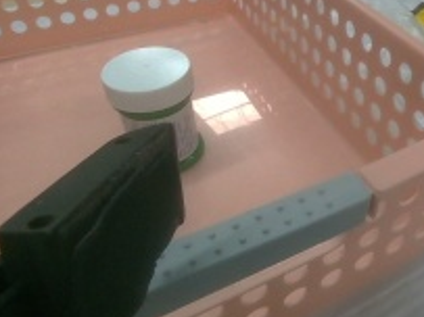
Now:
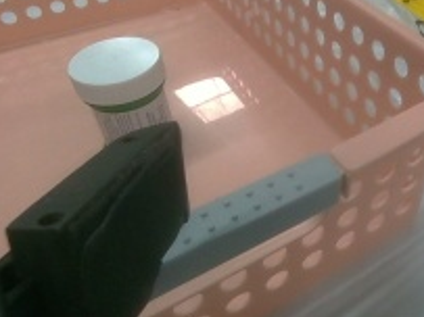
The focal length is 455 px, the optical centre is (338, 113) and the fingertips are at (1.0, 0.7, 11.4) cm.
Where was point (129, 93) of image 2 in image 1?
[159, 101]
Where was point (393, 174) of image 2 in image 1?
[416, 197]
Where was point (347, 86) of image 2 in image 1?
[371, 107]
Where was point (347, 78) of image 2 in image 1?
[372, 98]
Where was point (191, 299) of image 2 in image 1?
[212, 310]
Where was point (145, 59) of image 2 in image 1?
[176, 69]
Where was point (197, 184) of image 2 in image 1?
[221, 194]
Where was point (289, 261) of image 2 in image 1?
[308, 278]
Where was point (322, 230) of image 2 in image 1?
[344, 249]
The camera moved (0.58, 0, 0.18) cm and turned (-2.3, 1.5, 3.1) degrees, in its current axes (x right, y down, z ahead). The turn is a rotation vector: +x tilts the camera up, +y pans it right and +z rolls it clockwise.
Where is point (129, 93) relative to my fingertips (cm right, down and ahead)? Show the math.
Same point in image 1: (159, 101)
Lens distortion: small
Without the rotation = (159, 101) rotated by (2.3, -1.5, -3.1) degrees = (144, 93)
Shift in x = 144 - 129 = 15 px
Pixels from centre = 144 - 338 = -194 px
Depth = (focal length × move right - pixels from centre × move ahead) / shift = (455 × 0.58 - (-194) × 0.18) / 15 = (263.9 - (-34.92)) / 15 = 298.82 / 15 = 19.9 cm
Right of the camera = (x - centre x) × depth / focal length = (129 - 338) × 19.9 / 455 = -9.1 cm
Down from the camera = (y - centre y) × depth / focal length = (93 - 113) × 19.9 / 455 = -0.9 cm
Offset = (right, down, depth) - fingertips = (-9.1, -0.9, 19.9) - (1.0, 0.7, 11.4) = (-10.1, -1.6, 8.5) cm
Between the fingers? no
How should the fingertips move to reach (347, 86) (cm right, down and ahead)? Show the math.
Same point in image 1: (371, 107)
Lens distortion: small
Without the rotation = (371, 107) rotated by (2.3, -1.5, -3.1) degrees = (358, 87)
Shift in x = 358 - 347 = 11 px
Pixels from centre = 358 - 338 = 20 px
Depth = (focal length × move right - pixels from centre × move ahead) / shift = (455 × 0.58 - 20 × 0.18) / 11 = (263.9 - 3.6) / 11 = 260.3 / 11 = 23.7 cm
Right of the camera = (x - centre x) × depth / focal length = (347 - 338) × 23.7 / 455 = 0.5 cm
Down from the camera = (y - centre y) × depth / focal length = (86 - 113) × 23.7 / 455 = -1.4 cm
Offset = (right, down, depth) - fingertips = (0.5, -1.4, 23.7) - (1.0, 0.7, 11.4) = (-0.5, -2.1, 12.3) cm
Between the fingers? no
